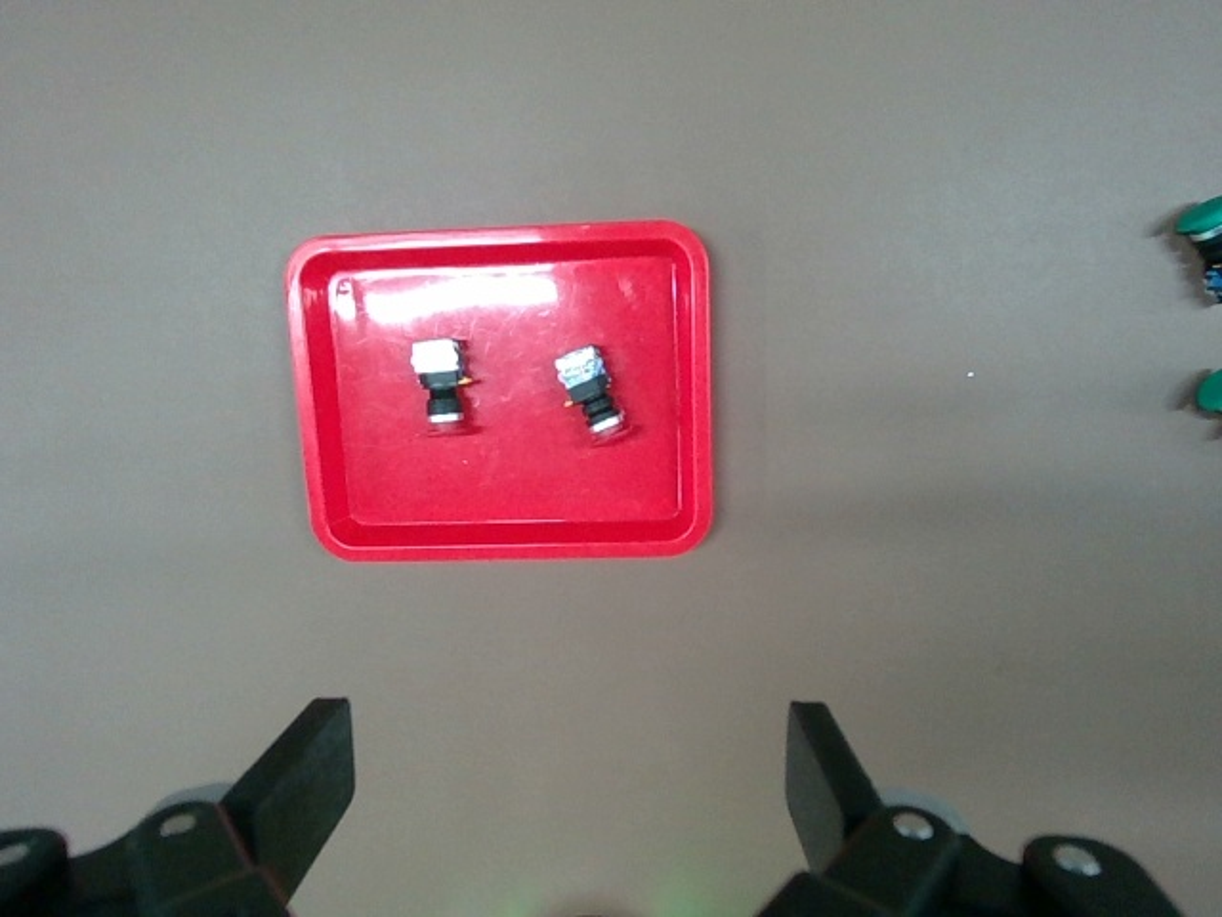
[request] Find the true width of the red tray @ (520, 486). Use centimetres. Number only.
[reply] 33.3
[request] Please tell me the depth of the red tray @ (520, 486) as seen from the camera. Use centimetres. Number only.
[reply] 63.3
